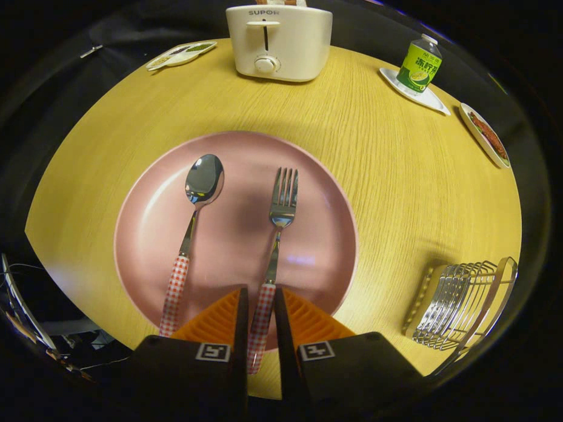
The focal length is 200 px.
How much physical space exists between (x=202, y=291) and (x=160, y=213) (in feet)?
0.298

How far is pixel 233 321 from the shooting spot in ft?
0.297

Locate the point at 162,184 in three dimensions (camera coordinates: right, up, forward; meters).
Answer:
(-0.114, 0.031, 0.165)

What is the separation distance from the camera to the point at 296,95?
0.749 ft

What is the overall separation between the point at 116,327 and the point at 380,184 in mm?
329

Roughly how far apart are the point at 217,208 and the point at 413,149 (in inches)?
9.51

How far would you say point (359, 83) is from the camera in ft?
0.832

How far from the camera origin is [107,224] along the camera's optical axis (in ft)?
0.528

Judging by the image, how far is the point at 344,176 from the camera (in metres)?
0.182

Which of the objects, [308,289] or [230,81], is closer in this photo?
[308,289]

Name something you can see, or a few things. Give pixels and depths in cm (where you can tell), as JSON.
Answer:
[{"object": "spoon", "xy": [201, 187], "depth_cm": 16.3}, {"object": "green bottle", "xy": [419, 65]}, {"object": "fork", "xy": [283, 199], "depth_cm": 16.3}, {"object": "small tray", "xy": [181, 54]}, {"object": "pink plate", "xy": [317, 190], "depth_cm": 16.5}, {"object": "white toaster", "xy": [279, 43]}]

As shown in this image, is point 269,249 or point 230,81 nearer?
point 269,249

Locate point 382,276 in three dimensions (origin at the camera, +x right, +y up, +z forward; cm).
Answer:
(8.9, -6.4, 14.9)

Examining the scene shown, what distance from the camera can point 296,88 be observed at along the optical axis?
0.237 meters

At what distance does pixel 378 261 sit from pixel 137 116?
39.2cm

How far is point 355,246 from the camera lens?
5.30 inches

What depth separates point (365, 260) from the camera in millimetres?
155
